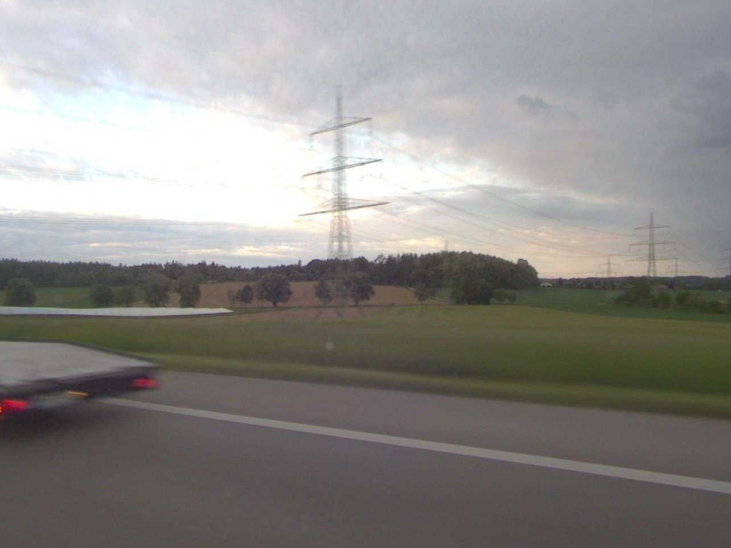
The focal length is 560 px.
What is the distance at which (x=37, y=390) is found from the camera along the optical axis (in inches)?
191

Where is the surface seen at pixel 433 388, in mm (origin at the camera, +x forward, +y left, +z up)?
(9257, -1097, -1809)

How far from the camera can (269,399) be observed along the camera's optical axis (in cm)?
809

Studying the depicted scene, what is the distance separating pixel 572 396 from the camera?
8324mm

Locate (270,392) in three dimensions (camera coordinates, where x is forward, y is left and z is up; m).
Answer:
(8.72, 1.53, -1.82)

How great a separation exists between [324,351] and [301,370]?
1.84 metres

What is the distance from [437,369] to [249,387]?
3826 mm

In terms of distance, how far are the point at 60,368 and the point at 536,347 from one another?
8.44 m

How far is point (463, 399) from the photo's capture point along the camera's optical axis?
27.6 feet

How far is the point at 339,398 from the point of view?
8.33 metres

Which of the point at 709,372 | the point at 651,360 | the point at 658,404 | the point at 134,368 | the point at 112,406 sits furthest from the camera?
the point at 651,360

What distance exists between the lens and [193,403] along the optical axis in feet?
25.0

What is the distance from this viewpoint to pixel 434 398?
27.7 feet

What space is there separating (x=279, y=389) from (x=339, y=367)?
3.00 meters

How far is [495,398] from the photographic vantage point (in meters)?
8.46

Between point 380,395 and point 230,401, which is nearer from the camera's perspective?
point 230,401

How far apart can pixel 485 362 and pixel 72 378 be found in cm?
758

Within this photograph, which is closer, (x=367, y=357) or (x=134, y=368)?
(x=134, y=368)

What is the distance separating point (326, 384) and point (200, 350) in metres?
5.57

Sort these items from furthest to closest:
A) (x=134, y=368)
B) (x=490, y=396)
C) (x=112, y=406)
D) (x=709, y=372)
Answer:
(x=709, y=372)
(x=490, y=396)
(x=134, y=368)
(x=112, y=406)

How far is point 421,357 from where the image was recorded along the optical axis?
11348mm

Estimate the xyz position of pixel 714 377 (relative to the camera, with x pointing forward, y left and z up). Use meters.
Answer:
(9.33, -5.47, -1.58)

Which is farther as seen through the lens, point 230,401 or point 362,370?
point 362,370
